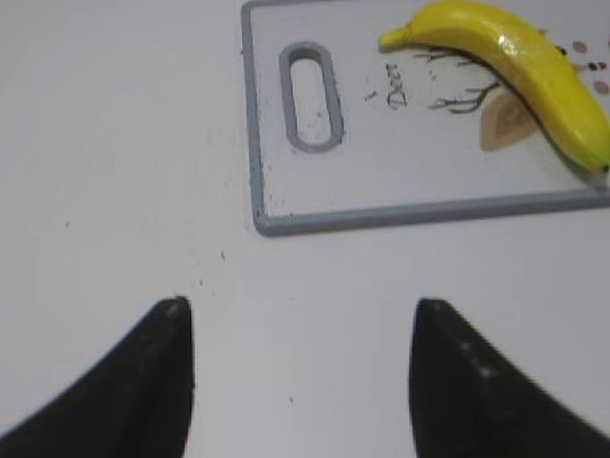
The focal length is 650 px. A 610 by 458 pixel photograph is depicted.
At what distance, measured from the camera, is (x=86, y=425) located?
78 millimetres

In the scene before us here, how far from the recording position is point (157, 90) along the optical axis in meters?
0.496

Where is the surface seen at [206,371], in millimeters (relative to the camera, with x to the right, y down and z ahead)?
(-55, 79, 374)

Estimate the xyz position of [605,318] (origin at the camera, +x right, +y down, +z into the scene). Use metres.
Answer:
(0.167, 0.049, 0.378)

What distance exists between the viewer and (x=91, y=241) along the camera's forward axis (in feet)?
1.393

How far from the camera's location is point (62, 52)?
20.66 inches

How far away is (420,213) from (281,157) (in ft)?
0.336

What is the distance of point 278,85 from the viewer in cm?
48.5

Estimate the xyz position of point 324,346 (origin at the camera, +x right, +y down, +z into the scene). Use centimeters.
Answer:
(1.1, 6.6, 37.8)

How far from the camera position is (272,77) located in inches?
19.32

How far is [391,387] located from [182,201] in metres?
0.180

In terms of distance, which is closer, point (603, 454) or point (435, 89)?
point (603, 454)

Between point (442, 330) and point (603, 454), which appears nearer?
point (603, 454)

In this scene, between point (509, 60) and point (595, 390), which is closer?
point (595, 390)

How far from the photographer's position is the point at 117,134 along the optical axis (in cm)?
47.3

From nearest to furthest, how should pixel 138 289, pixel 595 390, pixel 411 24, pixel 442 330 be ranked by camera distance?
pixel 442 330 < pixel 595 390 < pixel 138 289 < pixel 411 24

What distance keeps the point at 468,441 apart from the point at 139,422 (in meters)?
0.044

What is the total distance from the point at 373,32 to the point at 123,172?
0.222 metres

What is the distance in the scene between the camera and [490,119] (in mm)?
453

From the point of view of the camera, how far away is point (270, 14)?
0.531 metres

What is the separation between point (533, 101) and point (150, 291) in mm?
278

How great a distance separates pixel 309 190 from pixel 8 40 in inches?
11.95

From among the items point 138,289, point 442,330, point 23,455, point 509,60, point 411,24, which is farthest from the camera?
point 411,24
